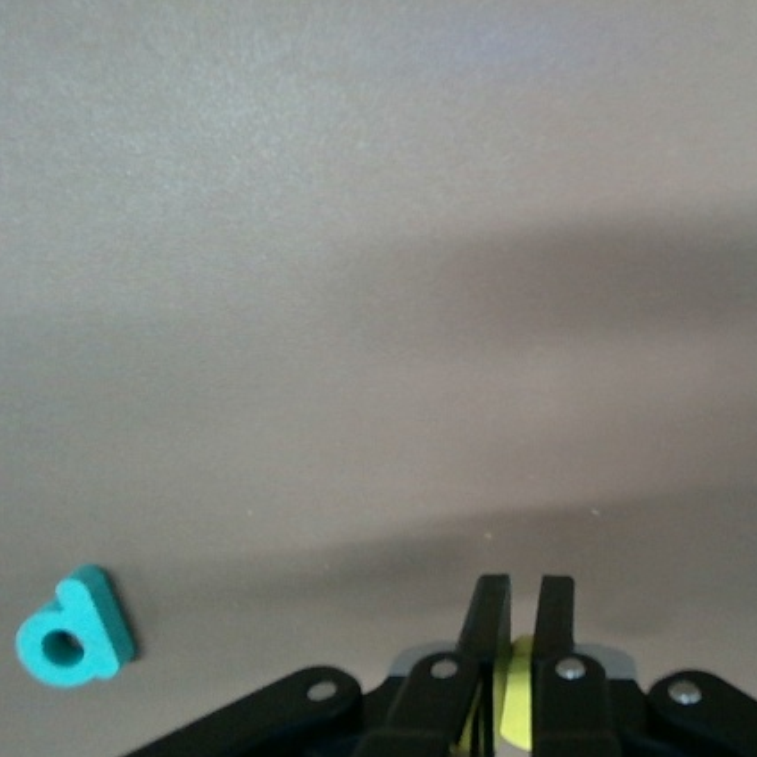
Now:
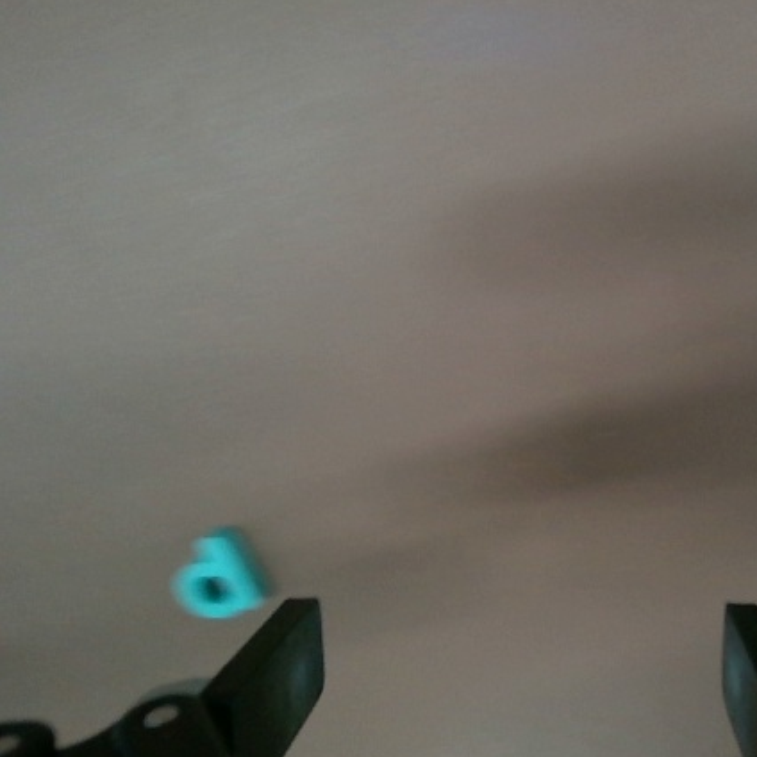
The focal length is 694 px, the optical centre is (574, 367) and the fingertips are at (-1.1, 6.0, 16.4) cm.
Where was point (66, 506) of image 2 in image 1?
out of view
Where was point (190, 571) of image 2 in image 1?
[42, 621]
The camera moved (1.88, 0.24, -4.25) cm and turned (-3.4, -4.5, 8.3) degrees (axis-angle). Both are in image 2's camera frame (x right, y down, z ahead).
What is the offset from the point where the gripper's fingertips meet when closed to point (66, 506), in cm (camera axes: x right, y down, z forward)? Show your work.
Match in image 1: out of view, so can't triangulate
Depth ≈ 24.3 cm
Right of the camera ≈ -18.0 cm
Down from the camera ≈ 4.9 cm
From the fingertips = (right, down, depth) - fingertips = (-18.0, 4.9, 24.3) - (-1.1, 6.0, 16.4) = (-16.9, -1.1, 7.9) cm
Would closing now pinch that exact spot? no
